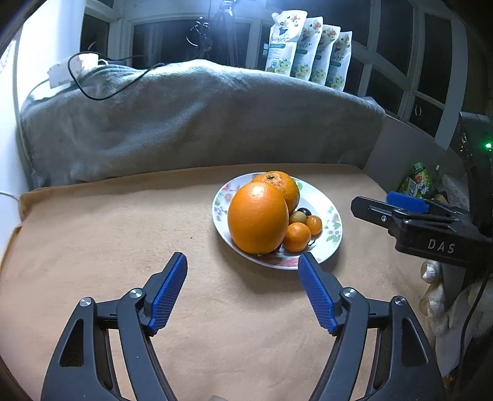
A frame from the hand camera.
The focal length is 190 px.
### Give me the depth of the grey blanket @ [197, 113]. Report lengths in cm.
25.6 cm

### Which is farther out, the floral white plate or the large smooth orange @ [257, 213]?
the floral white plate

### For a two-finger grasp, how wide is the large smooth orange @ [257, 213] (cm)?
6.2 cm

